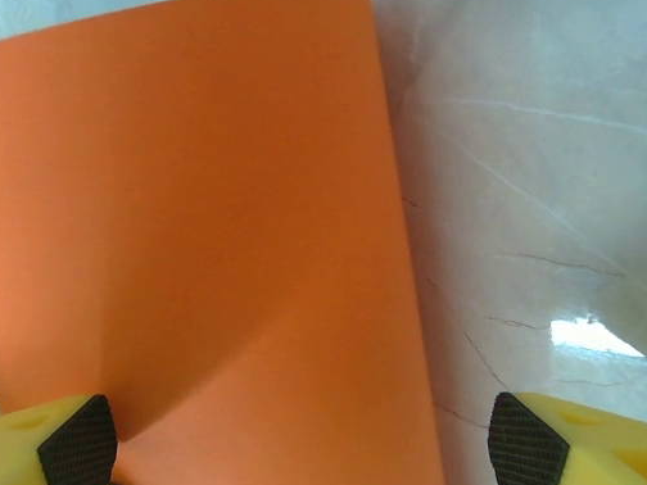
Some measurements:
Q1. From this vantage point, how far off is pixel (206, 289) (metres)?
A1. 0.082

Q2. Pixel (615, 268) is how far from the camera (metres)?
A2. 0.095

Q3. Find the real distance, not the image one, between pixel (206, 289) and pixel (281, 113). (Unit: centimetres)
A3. 3.1

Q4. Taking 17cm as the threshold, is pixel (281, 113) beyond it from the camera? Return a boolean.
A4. False

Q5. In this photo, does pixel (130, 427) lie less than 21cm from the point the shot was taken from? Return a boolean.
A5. True

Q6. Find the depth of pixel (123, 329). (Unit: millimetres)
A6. 83

